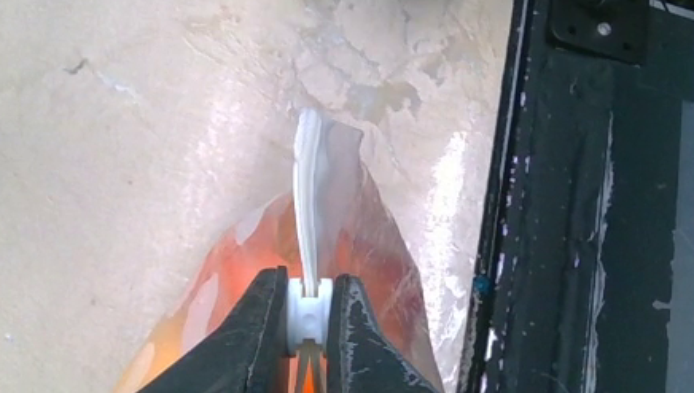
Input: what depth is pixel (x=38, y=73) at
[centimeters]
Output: 39.1 centimeters
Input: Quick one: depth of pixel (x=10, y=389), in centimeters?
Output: 34.5 centimeters
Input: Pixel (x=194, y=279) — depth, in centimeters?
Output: 37.3 centimeters
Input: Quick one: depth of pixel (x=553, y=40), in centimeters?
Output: 45.8 centimeters
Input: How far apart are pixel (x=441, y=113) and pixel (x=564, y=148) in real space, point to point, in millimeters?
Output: 82 millimeters
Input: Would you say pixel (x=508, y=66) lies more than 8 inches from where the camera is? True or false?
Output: True
